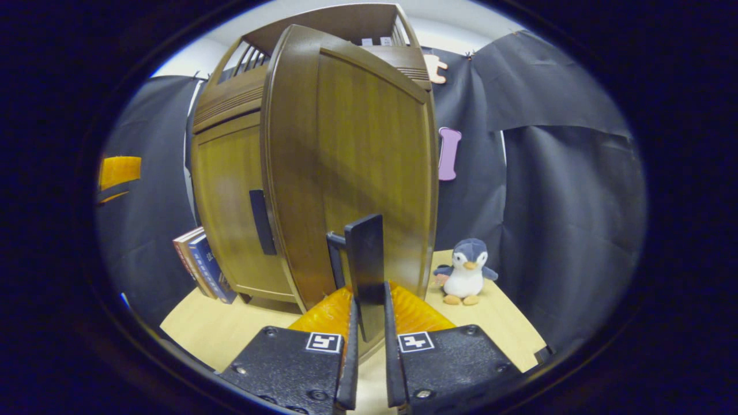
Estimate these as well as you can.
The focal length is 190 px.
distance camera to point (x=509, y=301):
15 inches
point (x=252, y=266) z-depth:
15 inches
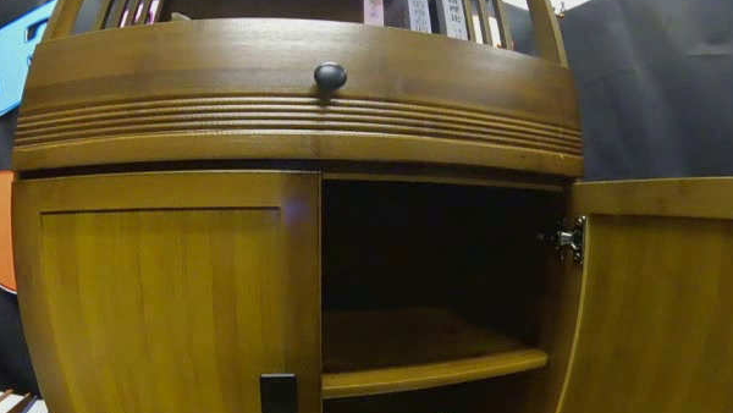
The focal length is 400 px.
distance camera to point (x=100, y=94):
10 inches
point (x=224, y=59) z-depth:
11 inches
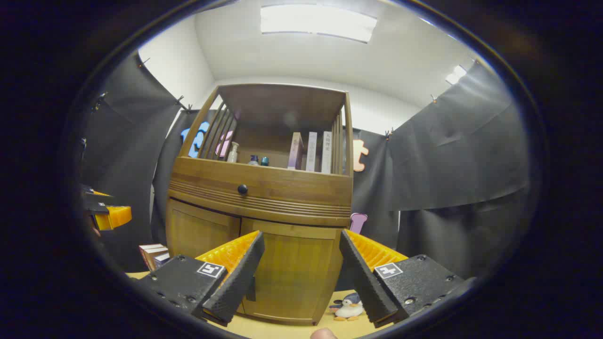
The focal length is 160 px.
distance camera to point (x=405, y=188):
32 inches
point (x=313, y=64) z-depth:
73 inches
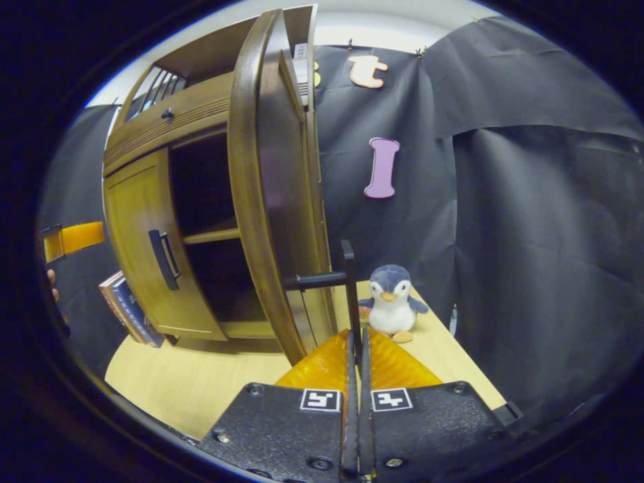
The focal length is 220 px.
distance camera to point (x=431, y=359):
15 inches
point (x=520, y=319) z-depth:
15 inches
